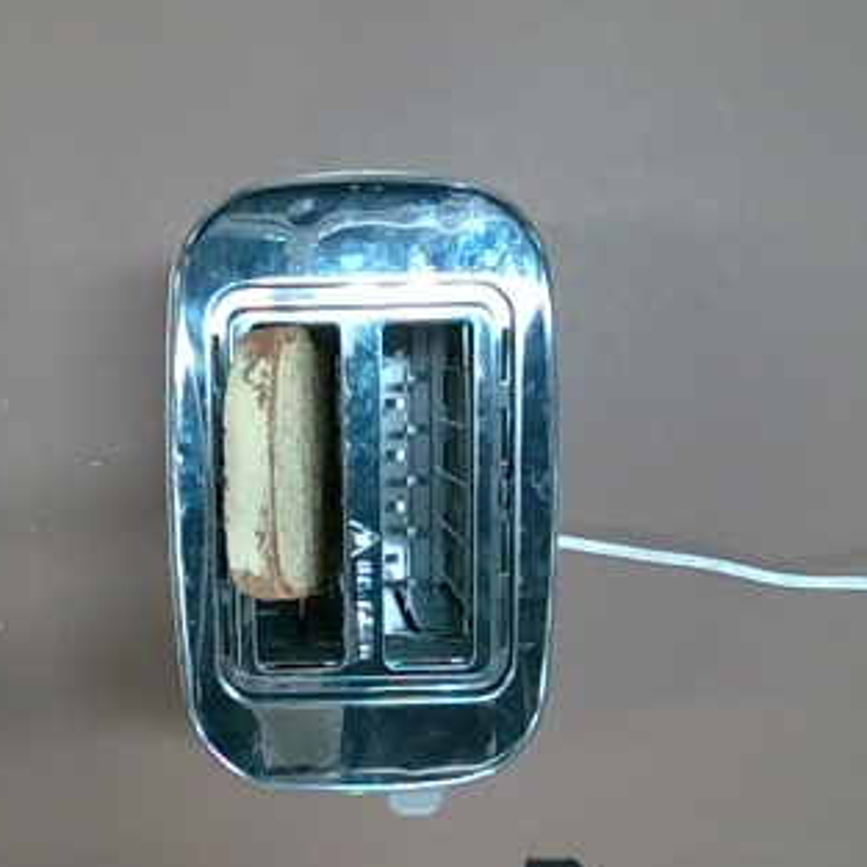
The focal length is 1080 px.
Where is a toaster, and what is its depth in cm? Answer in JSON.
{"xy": [355, 278], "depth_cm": 41.2}
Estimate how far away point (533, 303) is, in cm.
41.6
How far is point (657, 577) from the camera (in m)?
0.613
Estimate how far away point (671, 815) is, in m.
0.631
